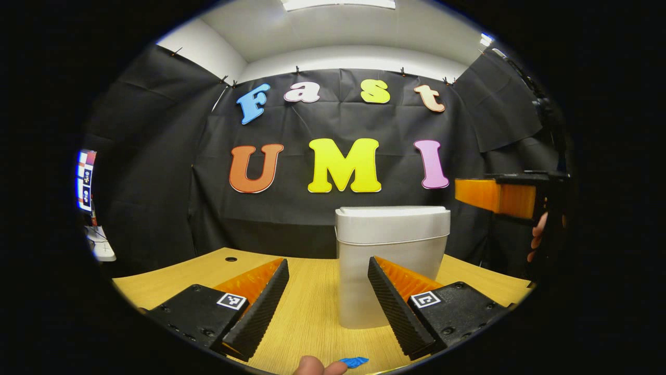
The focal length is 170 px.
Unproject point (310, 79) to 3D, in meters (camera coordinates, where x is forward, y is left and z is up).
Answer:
(0.836, 0.132, 0.819)

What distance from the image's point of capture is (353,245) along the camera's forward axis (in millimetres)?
189

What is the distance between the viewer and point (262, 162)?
0.749 meters

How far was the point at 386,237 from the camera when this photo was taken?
18.4cm

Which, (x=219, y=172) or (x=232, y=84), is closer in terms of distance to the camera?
(x=219, y=172)

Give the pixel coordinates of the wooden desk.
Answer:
(307,317)

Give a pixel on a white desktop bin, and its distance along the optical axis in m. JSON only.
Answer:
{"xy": [361, 278], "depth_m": 0.190}

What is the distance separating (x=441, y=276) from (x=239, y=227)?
0.856 meters

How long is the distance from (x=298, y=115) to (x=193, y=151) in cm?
64.5

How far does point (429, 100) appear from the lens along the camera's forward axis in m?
0.780

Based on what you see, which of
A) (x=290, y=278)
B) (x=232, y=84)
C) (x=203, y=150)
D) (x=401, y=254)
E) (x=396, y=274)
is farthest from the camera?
(x=232, y=84)

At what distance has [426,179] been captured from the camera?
2.290ft

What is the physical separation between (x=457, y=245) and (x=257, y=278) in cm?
91.4

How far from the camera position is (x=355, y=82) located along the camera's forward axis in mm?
835

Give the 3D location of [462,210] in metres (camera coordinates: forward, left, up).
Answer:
(0.650, -0.674, -0.110)

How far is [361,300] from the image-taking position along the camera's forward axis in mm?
193

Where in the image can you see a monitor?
[85,179]

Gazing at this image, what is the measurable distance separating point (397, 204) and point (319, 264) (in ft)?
1.491

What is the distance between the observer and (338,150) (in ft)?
2.473

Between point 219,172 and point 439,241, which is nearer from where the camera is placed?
point 439,241
